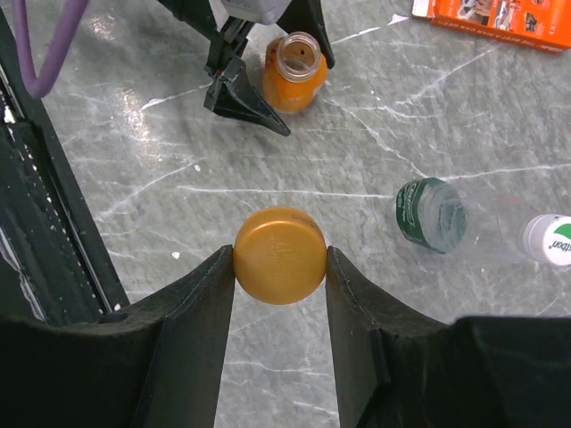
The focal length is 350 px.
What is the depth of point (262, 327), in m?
0.438
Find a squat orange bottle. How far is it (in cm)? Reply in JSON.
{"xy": [296, 64], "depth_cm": 31.6}
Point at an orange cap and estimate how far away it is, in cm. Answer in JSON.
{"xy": [280, 250], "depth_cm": 14.2}
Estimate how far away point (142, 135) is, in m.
0.401
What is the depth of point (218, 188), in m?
0.415
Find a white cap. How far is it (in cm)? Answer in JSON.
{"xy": [546, 236], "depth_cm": 21.6}
